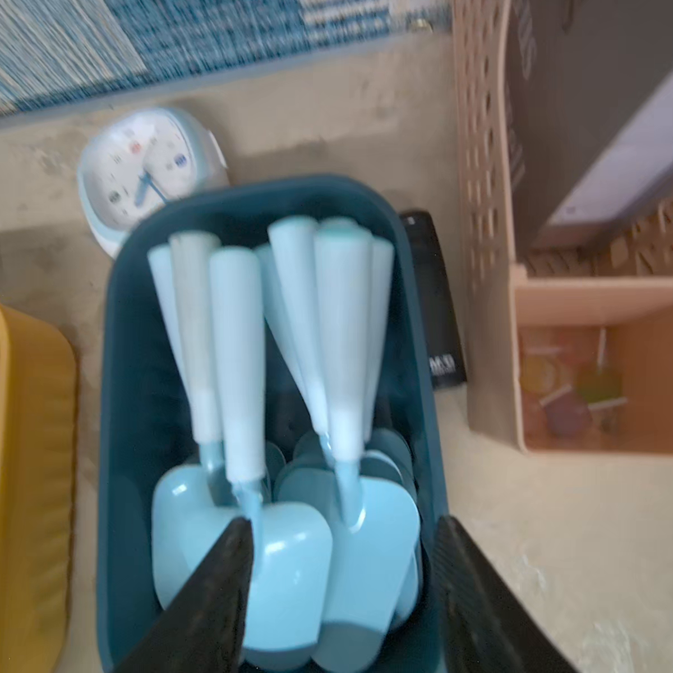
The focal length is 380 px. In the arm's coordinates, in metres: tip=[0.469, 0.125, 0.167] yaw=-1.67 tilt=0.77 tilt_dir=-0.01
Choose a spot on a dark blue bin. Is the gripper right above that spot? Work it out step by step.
Dark blue bin: pixel (148, 442)
Where the gripper would land: (362, 502)
Error right in the picture ≈ -0.123 m
Error up in the picture ≈ 0.028 m
Picture right, in the arm's axes = (cos(yaw), sin(yaw)) = (cos(-1.67), sin(-1.67)) = (-0.099, -0.995)
Picture up, in the arm's axes = (-sin(yaw), cos(yaw)) = (0.995, -0.099)
Move = error right · picture right + error up · picture up = -0.123 · (-0.099, -0.995) + 0.028 · (0.995, -0.099) = (0.040, 0.120) m
Target = tip + move = (0.469, 0.125) + (0.040, 0.120) = (0.509, 0.245) m
Distance to move = √(0.040² + 0.120²) = 0.126 m
Lined up (within 0.02 m)? 0.126 ≥ 0.02, so no
